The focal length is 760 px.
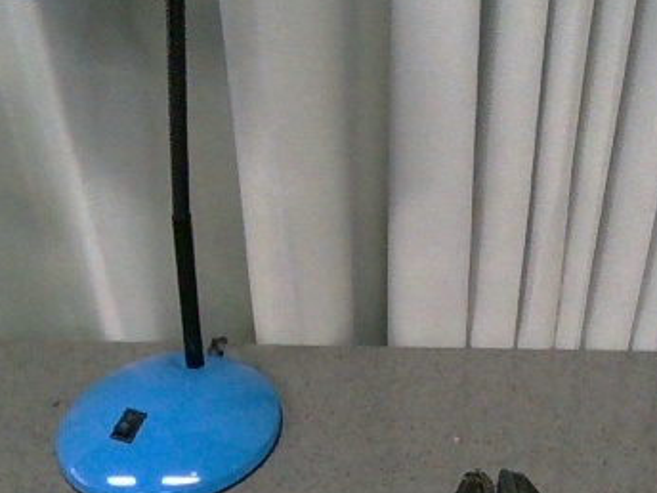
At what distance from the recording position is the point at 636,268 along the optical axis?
0.53 metres

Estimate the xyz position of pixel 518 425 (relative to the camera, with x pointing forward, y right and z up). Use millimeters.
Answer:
(491, 127, -119)

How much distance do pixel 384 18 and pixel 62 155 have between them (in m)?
0.23

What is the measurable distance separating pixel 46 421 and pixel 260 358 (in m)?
0.15

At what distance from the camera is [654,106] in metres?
0.46

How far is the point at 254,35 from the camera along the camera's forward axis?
18.55 inches

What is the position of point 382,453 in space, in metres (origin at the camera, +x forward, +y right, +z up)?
(0.473, 0.035, -0.132)

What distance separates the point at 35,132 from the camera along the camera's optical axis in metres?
0.57

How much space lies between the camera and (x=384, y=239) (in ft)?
1.94

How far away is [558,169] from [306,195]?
16.8 centimetres

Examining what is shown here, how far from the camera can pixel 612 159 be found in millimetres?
491

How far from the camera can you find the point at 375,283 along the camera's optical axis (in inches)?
23.77

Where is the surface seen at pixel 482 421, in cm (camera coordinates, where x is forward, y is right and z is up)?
(49.7, 10.3, -11.8)

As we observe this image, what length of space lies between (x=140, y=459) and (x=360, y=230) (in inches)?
8.92

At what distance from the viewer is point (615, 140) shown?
48.5cm

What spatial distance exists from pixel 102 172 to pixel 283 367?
0.601 ft

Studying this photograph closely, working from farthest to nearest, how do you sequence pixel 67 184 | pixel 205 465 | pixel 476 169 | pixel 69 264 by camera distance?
pixel 69 264 > pixel 67 184 > pixel 476 169 > pixel 205 465

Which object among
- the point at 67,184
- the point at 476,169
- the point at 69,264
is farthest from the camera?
the point at 69,264

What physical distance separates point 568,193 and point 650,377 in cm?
15.4

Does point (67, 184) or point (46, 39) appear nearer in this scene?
point (46, 39)

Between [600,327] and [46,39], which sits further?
[600,327]

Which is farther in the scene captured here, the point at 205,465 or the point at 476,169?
the point at 476,169

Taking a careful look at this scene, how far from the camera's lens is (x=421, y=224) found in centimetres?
52.5
